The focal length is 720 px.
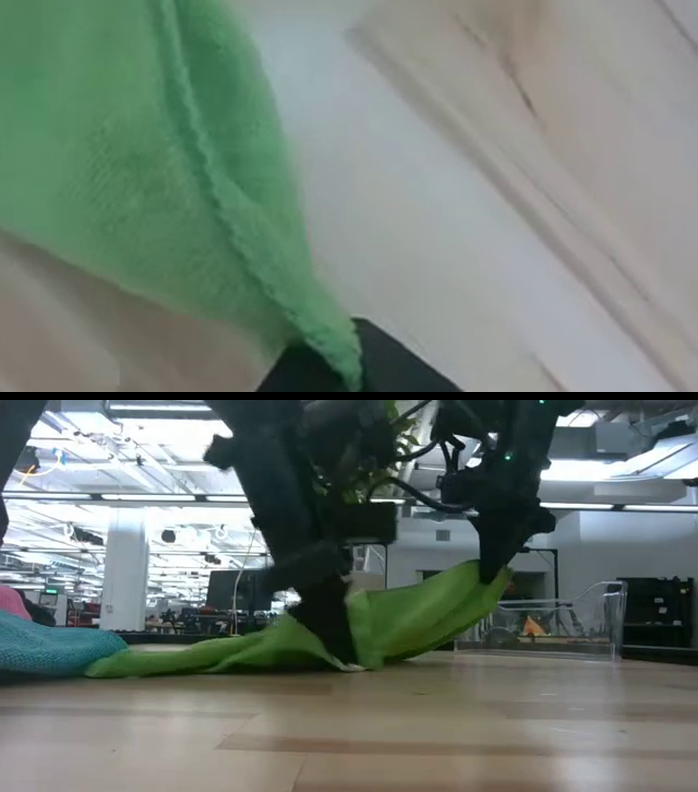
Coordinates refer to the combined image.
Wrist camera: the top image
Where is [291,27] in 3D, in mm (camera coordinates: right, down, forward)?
(-17, -48, 206)

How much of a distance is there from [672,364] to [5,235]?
19.7 centimetres

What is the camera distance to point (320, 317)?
104 mm

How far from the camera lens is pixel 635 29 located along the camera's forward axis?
221mm

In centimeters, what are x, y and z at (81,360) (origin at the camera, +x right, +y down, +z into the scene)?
(-7.6, 4.7, 19.5)

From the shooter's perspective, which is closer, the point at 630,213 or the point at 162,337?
the point at 162,337

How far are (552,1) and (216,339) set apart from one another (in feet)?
0.45

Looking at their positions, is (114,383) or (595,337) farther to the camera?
(595,337)

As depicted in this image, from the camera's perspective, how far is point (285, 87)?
205 millimetres

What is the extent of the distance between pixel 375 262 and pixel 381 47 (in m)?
0.06

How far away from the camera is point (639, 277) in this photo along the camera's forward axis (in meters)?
0.22

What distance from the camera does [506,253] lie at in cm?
21.4

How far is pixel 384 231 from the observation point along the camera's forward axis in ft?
0.69

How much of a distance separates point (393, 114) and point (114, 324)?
0.10m

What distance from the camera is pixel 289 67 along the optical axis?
8.08 inches

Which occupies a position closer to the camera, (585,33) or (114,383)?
(114,383)

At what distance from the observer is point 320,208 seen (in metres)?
0.21
